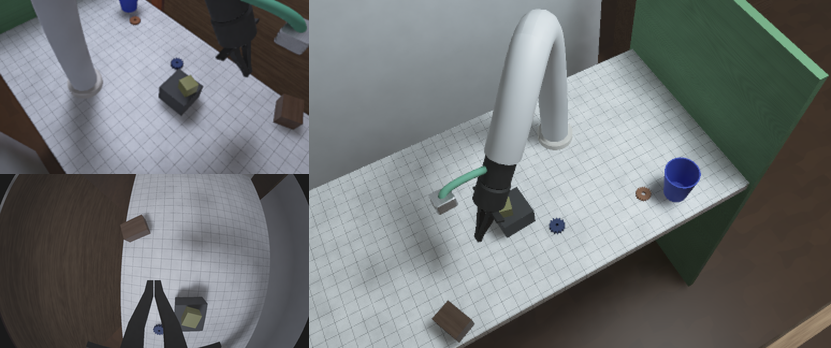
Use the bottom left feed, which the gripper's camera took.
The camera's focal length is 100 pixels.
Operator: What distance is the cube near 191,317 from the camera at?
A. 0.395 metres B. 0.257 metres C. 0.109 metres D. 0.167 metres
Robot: D
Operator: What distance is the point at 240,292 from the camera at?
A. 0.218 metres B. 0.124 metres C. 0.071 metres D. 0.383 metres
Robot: A
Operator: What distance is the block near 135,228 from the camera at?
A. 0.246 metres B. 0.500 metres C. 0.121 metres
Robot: A
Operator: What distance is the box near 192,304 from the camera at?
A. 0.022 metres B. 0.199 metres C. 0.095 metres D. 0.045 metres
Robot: B
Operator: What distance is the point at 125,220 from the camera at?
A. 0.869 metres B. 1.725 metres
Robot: A
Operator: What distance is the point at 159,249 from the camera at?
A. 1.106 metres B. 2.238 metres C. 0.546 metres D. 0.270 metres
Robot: D
